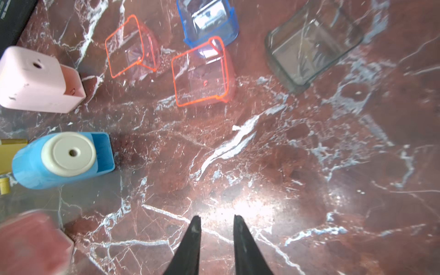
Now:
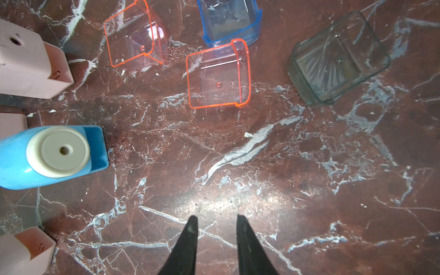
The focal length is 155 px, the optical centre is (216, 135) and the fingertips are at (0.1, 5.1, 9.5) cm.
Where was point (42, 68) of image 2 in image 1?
[59, 86]
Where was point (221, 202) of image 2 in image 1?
[215, 196]
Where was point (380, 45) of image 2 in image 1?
[359, 23]
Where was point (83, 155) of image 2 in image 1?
[89, 157]
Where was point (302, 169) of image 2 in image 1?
[291, 158]
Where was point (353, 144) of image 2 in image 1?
[341, 127]
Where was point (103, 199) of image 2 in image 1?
[112, 200]
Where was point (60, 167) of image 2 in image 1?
[69, 167]
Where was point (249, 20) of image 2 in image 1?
[227, 20]
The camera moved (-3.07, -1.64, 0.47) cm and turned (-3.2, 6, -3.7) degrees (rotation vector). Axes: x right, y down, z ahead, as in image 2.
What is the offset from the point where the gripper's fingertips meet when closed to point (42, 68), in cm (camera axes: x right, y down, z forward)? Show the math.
Match in image 1: (59, 86)
Lens distortion: small
With the camera's turn undone = (59, 86) rotated by (3.2, -6, 3.7) degrees = (22, 57)
Disparity in x = 22 − 42 = -20 px
Pixels from centre = 22 − 216 = -194 px
Depth = (focal length × move right − pixels from centre × move ahead) ÷ disparity = (155 × (-3.07) − (-194) × 0.47) ÷ (-20) = (-475.85 − (-91.18)) ÷ (-20) = -384.67 ÷ (-20) = 19.2 cm
Right of the camera ≈ -21.7 cm
Down from the camera ≈ -7.7 cm
From the fingertips = (right, down, depth) − fingertips = (-21.7, -7.7, 19.2) − (0.1, 5.1, 9.5) = (-21.8, -12.8, 9.7) cm
Between the fingers? no
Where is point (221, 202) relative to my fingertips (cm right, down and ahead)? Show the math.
Match in image 1: (215, 196)
Lens distortion: small
With the camera's turn undone = (215, 196) rotated by (3.2, -6, 3.7) degrees = (195, 186)
Disparity in x = 195 − 221 = -26 px
Pixels from centre = 195 − 216 = -21 px
Depth = (focal length × move right − pixels from centre × move ahead) ÷ disparity = (155 × (-3.07) − (-21) × 0.47) ÷ (-26) = (-475.85 − (-9.87)) ÷ (-26) = -465.98 ÷ (-26) = 17.9 cm
Right of the camera ≈ 0.6 cm
Down from the camera ≈ 7.2 cm
From the fingertips = (right, down, depth) − fingertips = (0.6, 7.2, 17.9) − (0.1, 5.1, 9.5) = (0.5, 2.1, 8.4) cm
Between the fingers? no
